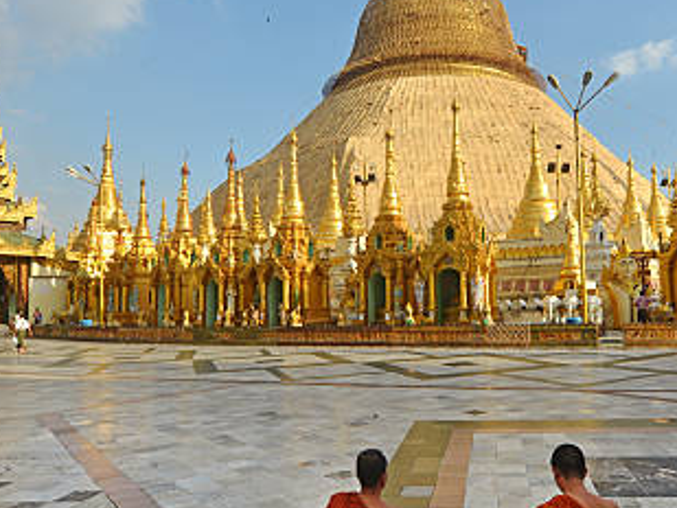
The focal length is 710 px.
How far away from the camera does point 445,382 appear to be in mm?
14047

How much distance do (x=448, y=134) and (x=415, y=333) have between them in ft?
114

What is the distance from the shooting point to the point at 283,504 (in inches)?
246

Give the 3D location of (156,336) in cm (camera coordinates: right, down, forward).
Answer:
(-752, 336, 3166)

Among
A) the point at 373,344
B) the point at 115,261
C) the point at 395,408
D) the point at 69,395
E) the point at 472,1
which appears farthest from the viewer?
the point at 472,1

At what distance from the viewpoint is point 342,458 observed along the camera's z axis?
7.84m

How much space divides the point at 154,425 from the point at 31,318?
42531 mm

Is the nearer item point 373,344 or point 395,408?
point 395,408

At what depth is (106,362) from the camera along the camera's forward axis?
22.2 metres

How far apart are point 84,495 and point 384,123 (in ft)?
175

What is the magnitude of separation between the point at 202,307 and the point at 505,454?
2932cm

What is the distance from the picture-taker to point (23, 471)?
7.92m

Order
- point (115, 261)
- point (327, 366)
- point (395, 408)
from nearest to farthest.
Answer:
point (395, 408) → point (327, 366) → point (115, 261)

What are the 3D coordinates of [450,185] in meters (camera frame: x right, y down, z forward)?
(4.81, -2.96, 29.52)

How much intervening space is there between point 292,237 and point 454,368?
59.8ft

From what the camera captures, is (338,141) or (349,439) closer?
(349,439)

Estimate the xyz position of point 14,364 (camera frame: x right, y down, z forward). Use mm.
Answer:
(-9318, 3122, 22421)

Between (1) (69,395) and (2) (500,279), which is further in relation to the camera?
(2) (500,279)

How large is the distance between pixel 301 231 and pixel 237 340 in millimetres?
7396

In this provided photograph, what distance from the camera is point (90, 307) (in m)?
44.3

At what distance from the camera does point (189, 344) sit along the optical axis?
98.9 feet

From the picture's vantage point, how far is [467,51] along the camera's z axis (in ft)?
208

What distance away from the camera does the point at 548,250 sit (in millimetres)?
29566
